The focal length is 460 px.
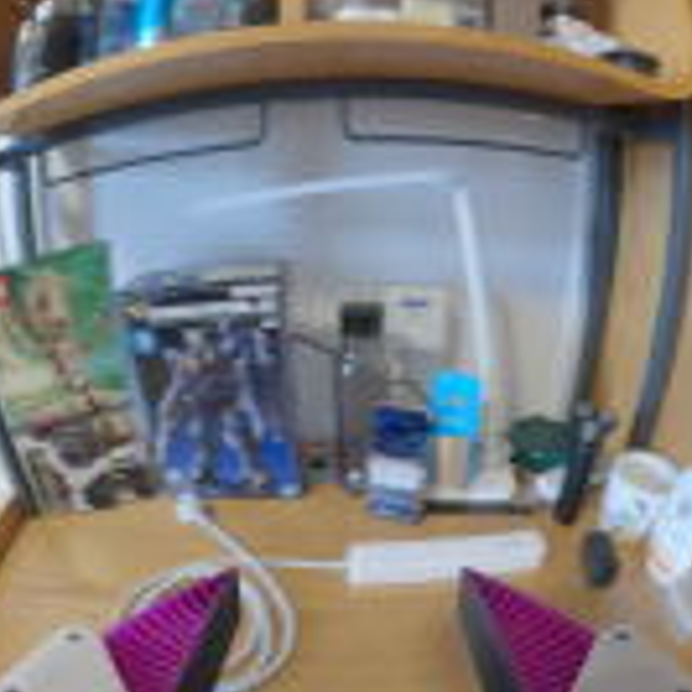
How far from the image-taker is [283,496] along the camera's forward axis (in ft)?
1.926

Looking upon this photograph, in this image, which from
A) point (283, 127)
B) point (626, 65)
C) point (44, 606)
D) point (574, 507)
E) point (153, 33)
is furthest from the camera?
point (283, 127)

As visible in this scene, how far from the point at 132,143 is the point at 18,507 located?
567 millimetres

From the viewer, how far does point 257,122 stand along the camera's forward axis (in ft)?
1.880

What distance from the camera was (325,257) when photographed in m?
0.649

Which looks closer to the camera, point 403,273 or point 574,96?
point 574,96

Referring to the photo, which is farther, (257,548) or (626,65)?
(257,548)

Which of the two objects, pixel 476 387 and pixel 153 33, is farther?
pixel 476 387

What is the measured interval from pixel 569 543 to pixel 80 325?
669mm

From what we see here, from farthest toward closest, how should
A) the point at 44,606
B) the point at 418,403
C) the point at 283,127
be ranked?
the point at 418,403
the point at 283,127
the point at 44,606

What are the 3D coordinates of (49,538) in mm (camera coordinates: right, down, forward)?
(-418, 255, 493)

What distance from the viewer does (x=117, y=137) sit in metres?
0.564

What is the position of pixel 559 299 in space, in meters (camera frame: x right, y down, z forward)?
(0.342, -0.083, 0.676)

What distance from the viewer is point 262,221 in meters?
0.628

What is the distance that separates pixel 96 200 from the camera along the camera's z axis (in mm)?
600

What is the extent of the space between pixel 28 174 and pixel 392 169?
55.9 centimetres

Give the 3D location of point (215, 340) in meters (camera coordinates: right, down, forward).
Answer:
(-0.143, -0.008, 0.491)

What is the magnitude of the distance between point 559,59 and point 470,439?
43.5 centimetres

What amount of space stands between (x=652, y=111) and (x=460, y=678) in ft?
2.206

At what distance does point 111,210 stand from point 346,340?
0.417m

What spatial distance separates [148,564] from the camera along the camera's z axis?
1.532ft

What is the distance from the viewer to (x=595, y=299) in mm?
628

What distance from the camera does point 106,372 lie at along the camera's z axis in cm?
52.4
